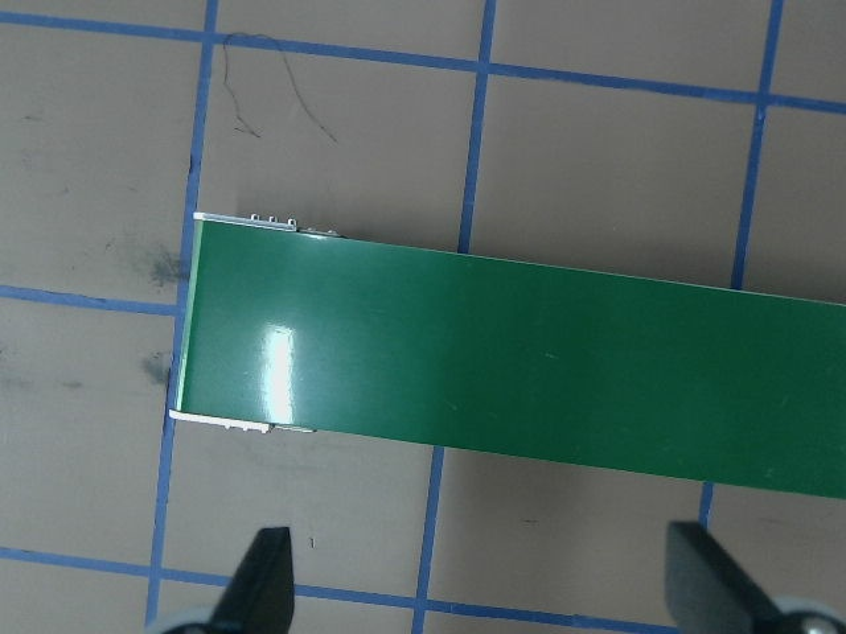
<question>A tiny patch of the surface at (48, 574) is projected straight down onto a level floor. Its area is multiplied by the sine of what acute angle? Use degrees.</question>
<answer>90°</answer>
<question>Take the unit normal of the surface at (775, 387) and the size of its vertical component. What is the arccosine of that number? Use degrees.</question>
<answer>1°</answer>
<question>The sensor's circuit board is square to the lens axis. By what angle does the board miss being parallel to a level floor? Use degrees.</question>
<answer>3°</answer>
